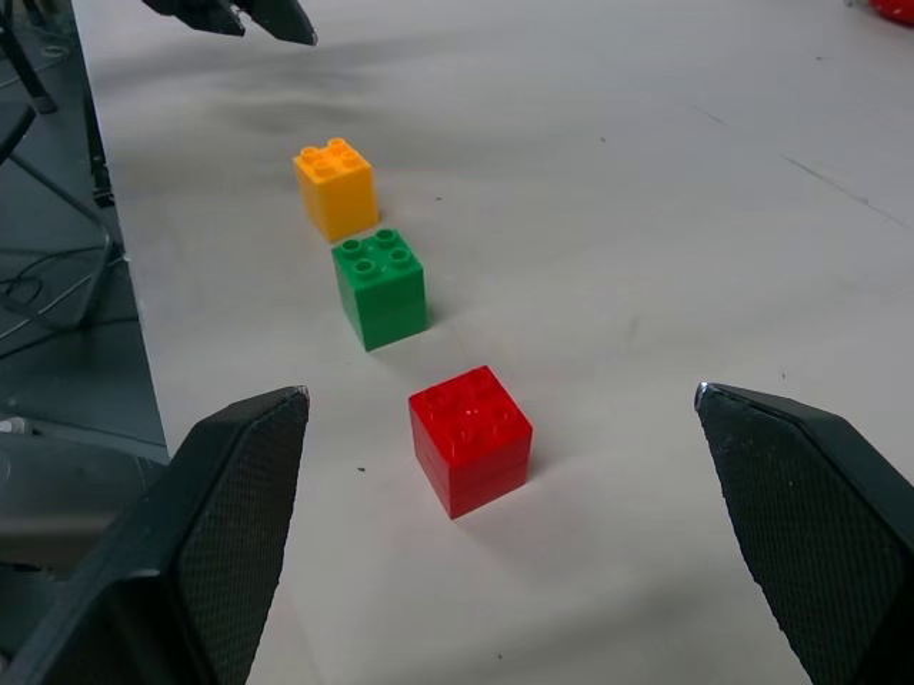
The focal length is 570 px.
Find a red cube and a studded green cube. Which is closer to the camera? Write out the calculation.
Red cube: pixel (471, 431), depth ≈ 17.9 cm
Studded green cube: pixel (379, 271), depth ≈ 22.9 cm
Compare the depths: 17.9 < 22.9
Answer: red cube
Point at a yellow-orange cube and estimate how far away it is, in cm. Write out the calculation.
Pixel: (334, 174)
Endpoints: (305, 199), (371, 177)
Span in pixels = √((371 − 305)² + (199 − 177)²) = 70 px
Physical span ≈ 3.7 cm
Depth = focal length × physical span ÷ span in pixels = 570 × 3.7 ÷ 70 = 30.1 cm
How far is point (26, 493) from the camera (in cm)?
36.0
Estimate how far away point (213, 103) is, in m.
0.399
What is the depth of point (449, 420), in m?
0.182
